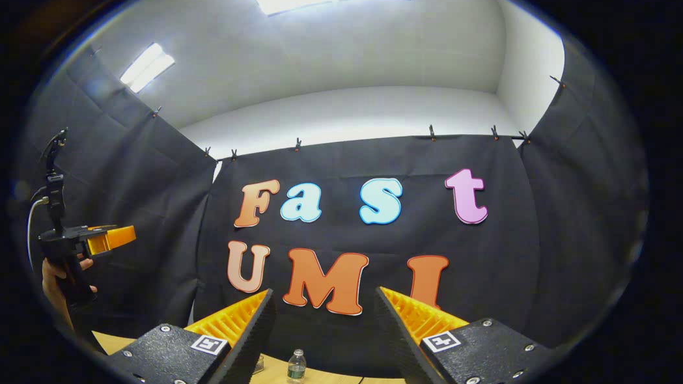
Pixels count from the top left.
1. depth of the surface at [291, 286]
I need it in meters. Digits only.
0.80
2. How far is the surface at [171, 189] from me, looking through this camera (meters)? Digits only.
0.99
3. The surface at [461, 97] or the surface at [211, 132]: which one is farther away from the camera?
surface at [211, 132]
